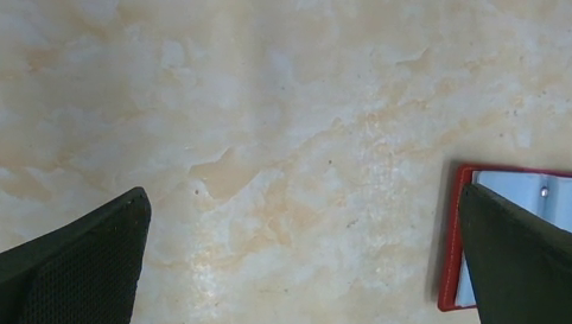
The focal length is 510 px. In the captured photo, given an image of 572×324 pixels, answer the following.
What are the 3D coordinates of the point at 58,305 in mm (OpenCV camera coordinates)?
(-41, 26, 97)

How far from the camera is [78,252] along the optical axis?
4.09 inches

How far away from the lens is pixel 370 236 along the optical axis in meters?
0.349

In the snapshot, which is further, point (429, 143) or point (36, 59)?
point (429, 143)

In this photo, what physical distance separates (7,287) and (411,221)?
30.2cm

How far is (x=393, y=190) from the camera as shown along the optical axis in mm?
348

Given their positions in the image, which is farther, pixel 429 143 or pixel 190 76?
pixel 429 143

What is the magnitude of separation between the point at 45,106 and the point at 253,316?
18.0 cm

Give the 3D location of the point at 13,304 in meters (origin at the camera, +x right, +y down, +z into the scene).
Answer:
(-0.042, 0.022, 0.082)

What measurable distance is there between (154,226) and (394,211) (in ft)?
0.516

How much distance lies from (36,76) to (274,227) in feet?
0.546

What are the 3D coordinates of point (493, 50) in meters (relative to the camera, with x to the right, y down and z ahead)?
(0.146, -0.078, 0.350)

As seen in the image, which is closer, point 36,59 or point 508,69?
point 36,59

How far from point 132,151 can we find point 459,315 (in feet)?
0.838

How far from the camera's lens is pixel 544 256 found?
9.4cm

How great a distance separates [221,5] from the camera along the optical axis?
1.007ft

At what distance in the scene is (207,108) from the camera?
0.314 meters

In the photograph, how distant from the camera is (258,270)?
335 millimetres

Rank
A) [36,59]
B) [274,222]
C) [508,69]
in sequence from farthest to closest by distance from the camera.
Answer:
[508,69]
[274,222]
[36,59]

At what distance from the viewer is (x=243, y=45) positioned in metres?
0.313

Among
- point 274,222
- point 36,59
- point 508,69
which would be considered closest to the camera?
point 36,59

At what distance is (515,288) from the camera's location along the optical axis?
10.8 centimetres

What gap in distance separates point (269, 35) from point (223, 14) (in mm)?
31
